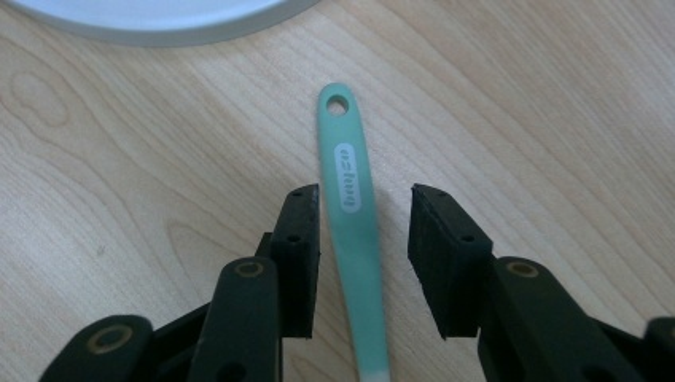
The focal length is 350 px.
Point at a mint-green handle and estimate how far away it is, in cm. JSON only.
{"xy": [346, 167], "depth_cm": 12.3}
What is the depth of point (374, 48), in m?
0.131
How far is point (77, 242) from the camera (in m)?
0.124
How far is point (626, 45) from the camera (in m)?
0.135
